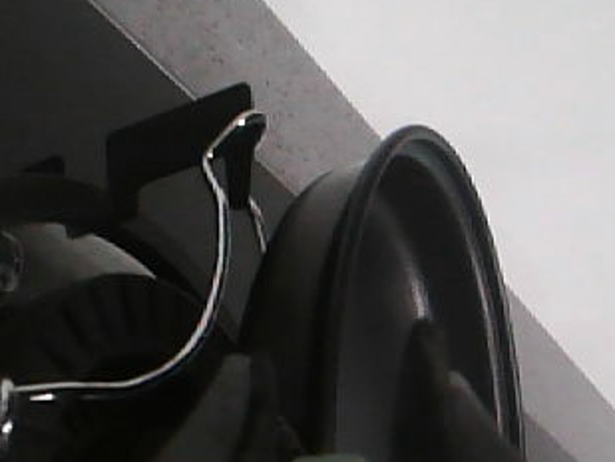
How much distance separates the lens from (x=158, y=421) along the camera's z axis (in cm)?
23.9

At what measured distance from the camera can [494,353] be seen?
0.964 ft

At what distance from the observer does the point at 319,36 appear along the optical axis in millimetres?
484

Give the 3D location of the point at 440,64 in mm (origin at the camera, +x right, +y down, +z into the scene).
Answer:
(68, -85, 496)

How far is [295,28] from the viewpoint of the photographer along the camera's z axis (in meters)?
0.480

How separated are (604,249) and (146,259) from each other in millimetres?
417

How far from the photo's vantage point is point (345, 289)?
17.2cm

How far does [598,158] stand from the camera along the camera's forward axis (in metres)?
0.558

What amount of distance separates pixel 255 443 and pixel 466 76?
0.424 metres

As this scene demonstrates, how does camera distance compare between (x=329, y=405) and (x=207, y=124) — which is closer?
(x=329, y=405)

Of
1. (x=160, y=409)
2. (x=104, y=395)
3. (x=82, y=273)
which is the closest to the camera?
(x=104, y=395)

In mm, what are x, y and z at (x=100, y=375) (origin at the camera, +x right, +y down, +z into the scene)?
(-50, 35, 240)

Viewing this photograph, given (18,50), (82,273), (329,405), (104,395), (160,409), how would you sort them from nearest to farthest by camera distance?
(329,405) → (104,395) → (160,409) → (82,273) → (18,50)

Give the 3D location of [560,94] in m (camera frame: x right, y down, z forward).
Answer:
(0.134, -0.072, 0.512)

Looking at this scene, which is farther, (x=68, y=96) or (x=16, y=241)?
(x=68, y=96)

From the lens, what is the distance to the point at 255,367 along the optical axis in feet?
0.393

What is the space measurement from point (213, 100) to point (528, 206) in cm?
36.2

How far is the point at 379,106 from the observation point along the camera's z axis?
1.725 feet

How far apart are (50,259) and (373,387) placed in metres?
0.097

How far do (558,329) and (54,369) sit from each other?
0.574m

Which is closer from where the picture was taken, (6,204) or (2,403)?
(2,403)

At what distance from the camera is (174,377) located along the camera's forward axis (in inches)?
9.13

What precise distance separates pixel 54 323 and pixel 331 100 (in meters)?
0.298
